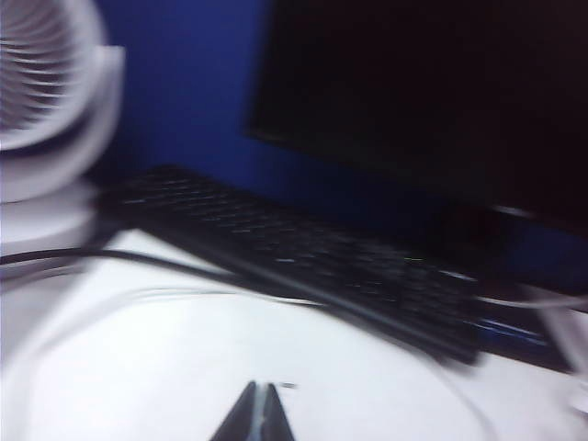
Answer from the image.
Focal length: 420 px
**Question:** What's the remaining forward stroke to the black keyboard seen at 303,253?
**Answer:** about 327 mm

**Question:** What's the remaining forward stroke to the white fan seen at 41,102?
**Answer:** about 314 mm

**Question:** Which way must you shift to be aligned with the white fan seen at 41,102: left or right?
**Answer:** left

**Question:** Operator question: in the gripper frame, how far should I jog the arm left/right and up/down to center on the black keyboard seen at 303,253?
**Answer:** right: 8 mm; down: 178 mm

